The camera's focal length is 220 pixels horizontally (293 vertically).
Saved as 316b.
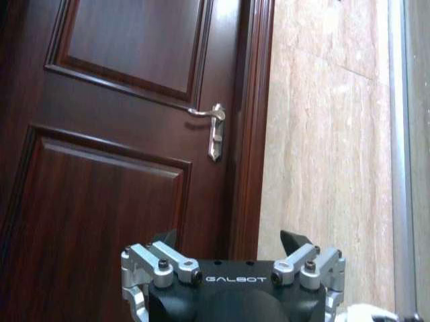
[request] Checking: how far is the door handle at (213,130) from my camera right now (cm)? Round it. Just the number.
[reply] 70
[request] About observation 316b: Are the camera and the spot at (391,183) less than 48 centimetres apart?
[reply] no
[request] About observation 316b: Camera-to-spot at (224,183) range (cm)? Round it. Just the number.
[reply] 69
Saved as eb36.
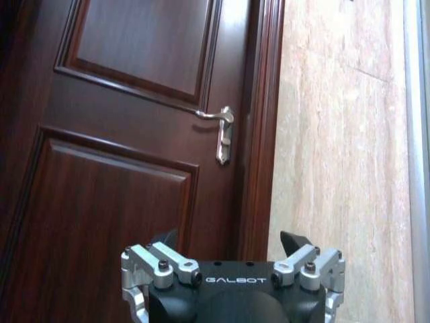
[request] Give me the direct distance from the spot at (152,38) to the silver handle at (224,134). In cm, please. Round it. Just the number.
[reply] 32
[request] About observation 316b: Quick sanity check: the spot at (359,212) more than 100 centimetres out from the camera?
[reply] no
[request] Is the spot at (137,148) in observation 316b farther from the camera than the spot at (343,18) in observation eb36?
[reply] no
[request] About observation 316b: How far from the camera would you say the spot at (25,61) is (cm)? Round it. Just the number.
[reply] 59
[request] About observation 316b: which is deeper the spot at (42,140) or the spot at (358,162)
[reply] spot at (358,162)
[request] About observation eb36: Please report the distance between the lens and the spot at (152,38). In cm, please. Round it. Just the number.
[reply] 69
